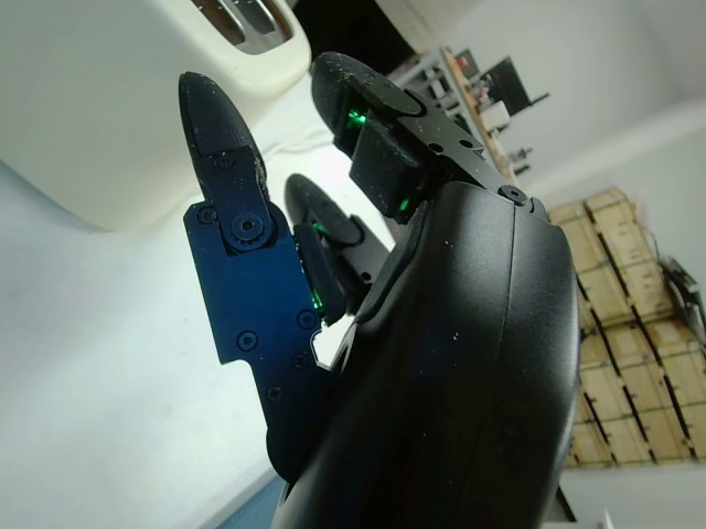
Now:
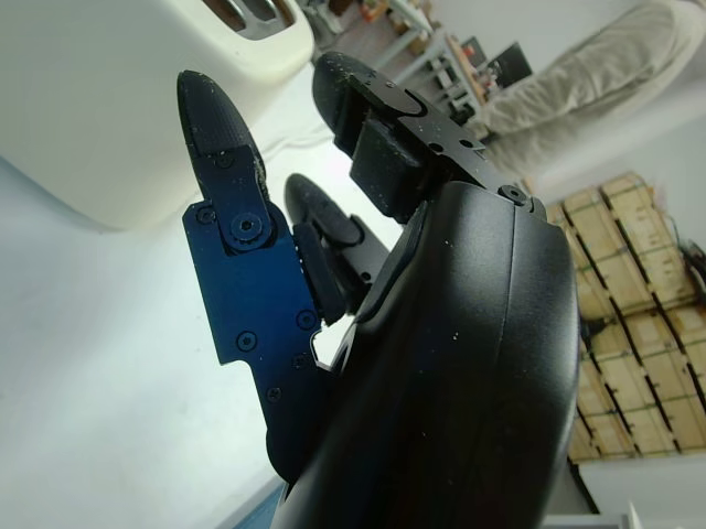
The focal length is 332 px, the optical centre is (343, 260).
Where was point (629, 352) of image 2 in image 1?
[608, 362]
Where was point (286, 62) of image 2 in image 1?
[283, 74]
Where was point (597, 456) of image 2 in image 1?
[575, 465]
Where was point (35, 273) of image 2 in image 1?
[23, 272]
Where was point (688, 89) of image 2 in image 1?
[673, 109]
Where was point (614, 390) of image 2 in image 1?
[593, 400]
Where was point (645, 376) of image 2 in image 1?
[623, 387]
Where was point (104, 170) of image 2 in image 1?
[97, 172]
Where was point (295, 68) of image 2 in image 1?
[291, 81]
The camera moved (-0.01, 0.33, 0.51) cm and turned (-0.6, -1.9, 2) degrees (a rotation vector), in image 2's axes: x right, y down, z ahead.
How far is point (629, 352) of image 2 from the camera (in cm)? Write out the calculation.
In image 1: (608, 362)
Lens distortion: small
With the camera's turn undone = (608, 362) rotated by (0.6, 1.9, -2) degrees = (629, 351)
Parallax in y = 351 − 352 = -1 px, too small to triangulate
Estimated depth ≈ 253.5 cm
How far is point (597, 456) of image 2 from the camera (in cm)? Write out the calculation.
In image 1: (575, 465)
Lens distortion: small
With the camera's turn undone = (575, 465) rotated by (0.6, 1.9, -2) degrees = (597, 457)
Parallax in y = 457 − 456 = 1 px, too small to triangulate
Estimated depth ≈ 282.7 cm
